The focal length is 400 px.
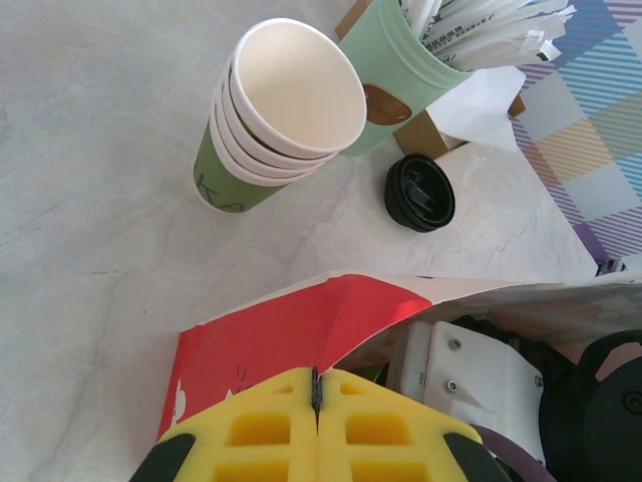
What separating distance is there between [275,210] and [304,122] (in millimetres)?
114

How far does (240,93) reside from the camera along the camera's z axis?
208 millimetres

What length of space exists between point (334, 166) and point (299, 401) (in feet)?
1.232

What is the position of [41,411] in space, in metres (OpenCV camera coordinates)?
(-0.179, 0.111, 0.255)

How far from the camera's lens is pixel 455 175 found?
532 millimetres

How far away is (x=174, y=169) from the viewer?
341 millimetres

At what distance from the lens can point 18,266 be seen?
0.883ft

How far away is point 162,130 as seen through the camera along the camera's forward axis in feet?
1.133

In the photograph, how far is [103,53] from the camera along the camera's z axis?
337 millimetres

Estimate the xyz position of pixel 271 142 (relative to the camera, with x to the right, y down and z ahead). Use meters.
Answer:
(-0.025, -0.056, 0.221)

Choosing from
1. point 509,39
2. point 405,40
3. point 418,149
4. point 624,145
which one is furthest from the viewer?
point 624,145

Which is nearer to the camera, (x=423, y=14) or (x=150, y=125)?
(x=423, y=14)

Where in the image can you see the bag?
(281, 331)

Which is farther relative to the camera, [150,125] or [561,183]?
[561,183]

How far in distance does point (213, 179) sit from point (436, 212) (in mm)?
272

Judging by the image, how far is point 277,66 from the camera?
0.260 m

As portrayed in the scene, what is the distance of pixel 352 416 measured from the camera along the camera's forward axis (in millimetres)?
71

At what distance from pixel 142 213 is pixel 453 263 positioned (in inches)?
14.01
